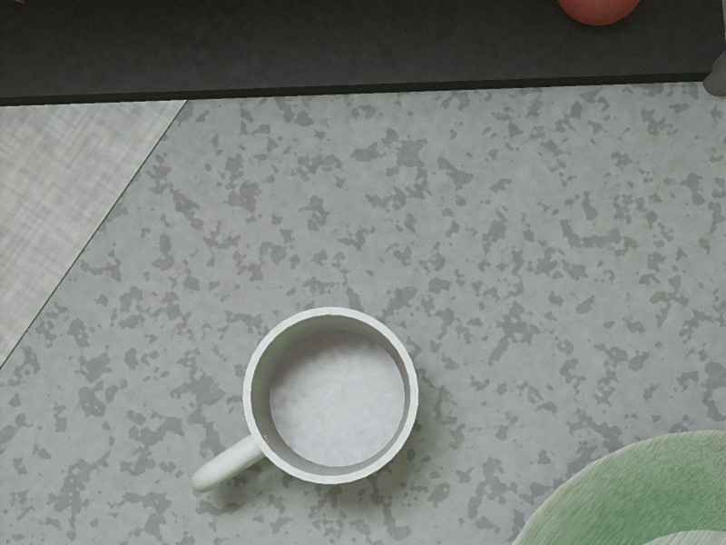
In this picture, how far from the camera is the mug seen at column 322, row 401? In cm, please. 47.2
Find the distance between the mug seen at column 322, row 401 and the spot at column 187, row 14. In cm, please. 20.0
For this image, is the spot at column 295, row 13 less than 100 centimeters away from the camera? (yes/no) yes
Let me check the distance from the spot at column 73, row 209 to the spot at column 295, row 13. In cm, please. 14.5
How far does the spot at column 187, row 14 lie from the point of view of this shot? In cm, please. 48.8
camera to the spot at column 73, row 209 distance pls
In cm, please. 48.8
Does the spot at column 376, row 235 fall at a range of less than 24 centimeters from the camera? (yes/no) no
